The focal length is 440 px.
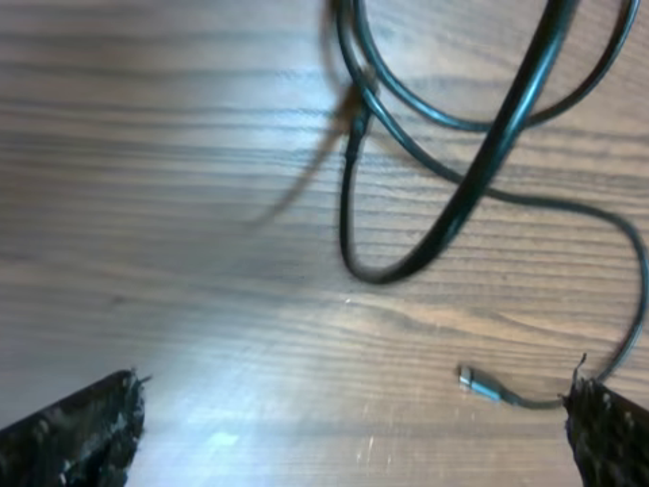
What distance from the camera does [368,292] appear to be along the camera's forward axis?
21.5cm

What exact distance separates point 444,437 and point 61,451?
0.752 feet

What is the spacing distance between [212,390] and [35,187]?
0.366 feet

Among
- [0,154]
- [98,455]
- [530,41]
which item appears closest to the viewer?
[98,455]

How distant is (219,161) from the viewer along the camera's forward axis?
0.597 ft

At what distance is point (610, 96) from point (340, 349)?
0.634 feet

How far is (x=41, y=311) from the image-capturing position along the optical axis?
0.182 m

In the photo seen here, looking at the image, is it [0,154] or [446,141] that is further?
[446,141]

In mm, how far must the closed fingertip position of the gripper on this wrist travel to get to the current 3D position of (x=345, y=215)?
116

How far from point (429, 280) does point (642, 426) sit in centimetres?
15.4

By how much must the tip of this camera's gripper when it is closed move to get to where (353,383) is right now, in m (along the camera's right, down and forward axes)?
(0.008, 0.039, 0.133)

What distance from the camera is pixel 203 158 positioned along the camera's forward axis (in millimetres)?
180

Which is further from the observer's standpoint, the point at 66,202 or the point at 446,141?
the point at 446,141

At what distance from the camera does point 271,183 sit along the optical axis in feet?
0.620

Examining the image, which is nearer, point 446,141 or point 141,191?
point 141,191

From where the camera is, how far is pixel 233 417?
21.6cm

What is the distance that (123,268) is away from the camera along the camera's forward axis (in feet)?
0.606

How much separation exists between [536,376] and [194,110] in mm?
241

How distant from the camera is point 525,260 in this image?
0.233 meters

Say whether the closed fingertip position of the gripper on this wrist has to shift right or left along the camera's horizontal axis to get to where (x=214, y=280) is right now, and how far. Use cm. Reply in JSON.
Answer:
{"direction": "left", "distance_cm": 5.5}

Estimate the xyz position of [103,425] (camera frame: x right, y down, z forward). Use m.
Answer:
(-0.040, 0.033, 0.084)

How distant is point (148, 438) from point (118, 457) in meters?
0.135

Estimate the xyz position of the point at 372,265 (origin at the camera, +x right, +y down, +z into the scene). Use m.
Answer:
(0.024, 0.011, 0.212)

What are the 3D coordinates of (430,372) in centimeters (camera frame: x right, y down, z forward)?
(5.9, 7.1, 23.8)

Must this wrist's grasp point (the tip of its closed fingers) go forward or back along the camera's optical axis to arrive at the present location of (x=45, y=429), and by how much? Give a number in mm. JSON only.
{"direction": "back", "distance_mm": 25}

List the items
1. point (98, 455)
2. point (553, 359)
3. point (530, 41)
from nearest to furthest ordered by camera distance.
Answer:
1. point (98, 455)
2. point (530, 41)
3. point (553, 359)

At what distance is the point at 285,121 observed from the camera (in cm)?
18.3
